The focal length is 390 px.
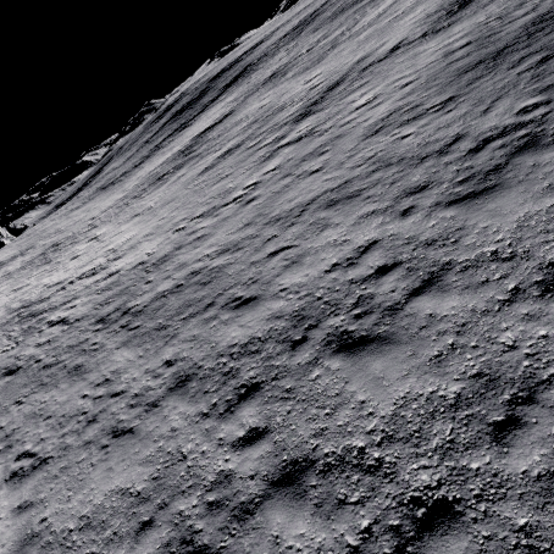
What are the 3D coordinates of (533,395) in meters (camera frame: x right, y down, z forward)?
(3.18, 1.47, 4.43)

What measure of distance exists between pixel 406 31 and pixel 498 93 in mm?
13910

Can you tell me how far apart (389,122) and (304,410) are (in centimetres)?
1117

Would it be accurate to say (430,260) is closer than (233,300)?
Yes

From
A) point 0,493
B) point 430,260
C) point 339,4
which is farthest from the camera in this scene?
point 339,4

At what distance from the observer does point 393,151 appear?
1187 cm

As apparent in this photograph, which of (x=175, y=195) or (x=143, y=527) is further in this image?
(x=175, y=195)

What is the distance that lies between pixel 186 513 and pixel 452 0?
1012 inches

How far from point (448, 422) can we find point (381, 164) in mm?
8728

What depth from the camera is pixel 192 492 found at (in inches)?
251

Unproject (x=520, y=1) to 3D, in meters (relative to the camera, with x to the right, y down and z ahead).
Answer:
(9.41, -10.50, 15.23)

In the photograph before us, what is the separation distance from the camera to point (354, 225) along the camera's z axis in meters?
10.0

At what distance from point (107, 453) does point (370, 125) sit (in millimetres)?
13364

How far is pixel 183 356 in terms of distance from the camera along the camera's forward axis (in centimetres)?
980

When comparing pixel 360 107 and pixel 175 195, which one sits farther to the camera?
pixel 175 195

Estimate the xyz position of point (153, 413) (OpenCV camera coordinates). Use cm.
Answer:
(-271, 304, 868)

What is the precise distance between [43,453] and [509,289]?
10919 millimetres

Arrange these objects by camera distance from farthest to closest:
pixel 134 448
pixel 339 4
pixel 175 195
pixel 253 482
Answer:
pixel 339 4, pixel 175 195, pixel 134 448, pixel 253 482

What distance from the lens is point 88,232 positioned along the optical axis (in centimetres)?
3536

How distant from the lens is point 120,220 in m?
31.3

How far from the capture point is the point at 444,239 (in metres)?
7.57

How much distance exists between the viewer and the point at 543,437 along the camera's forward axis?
159 inches

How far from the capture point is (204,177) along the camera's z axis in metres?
25.4
